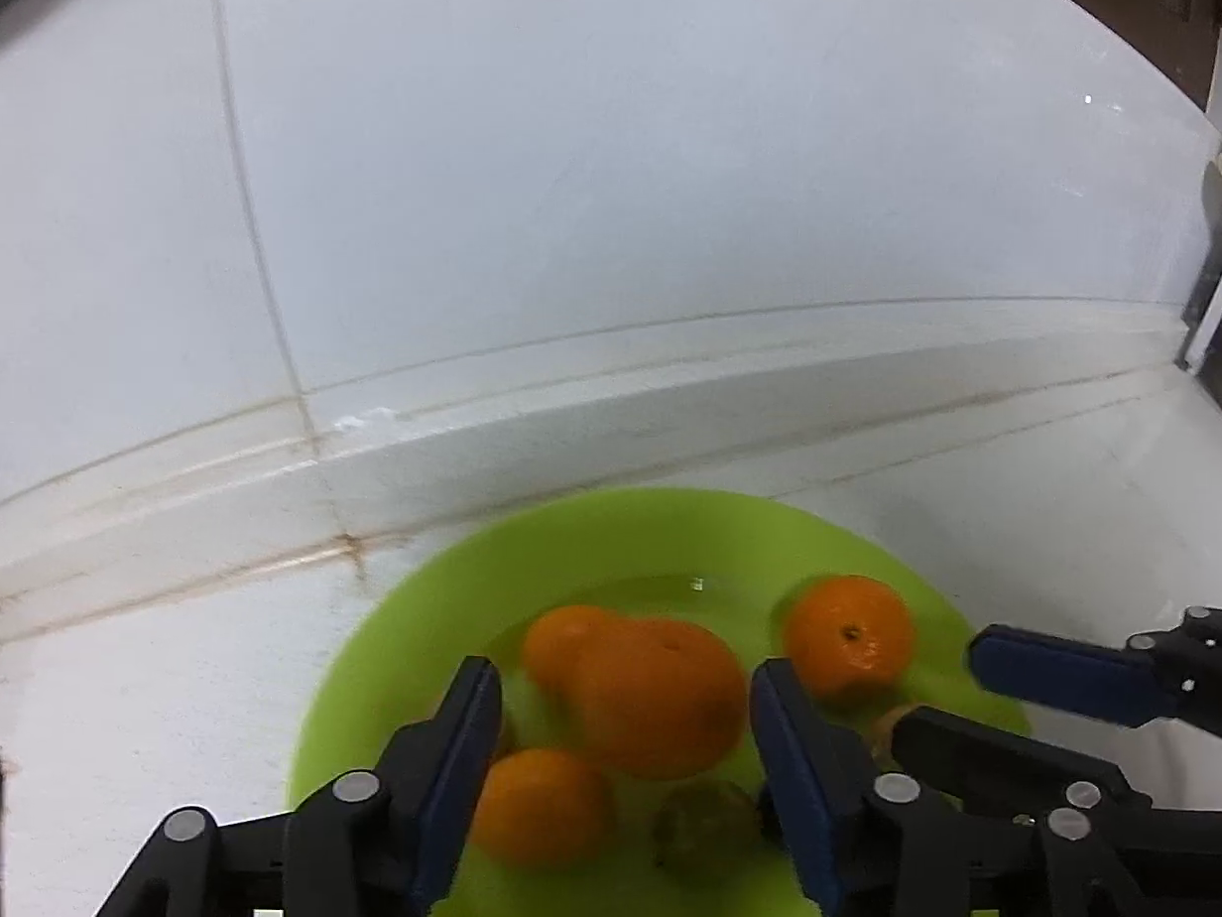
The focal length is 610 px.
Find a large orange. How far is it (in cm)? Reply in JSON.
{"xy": [654, 696], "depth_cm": 13.2}
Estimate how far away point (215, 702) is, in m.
0.171
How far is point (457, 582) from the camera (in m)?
0.189
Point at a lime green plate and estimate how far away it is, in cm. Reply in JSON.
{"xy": [941, 615], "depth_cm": 18.5}
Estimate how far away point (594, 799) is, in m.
0.136
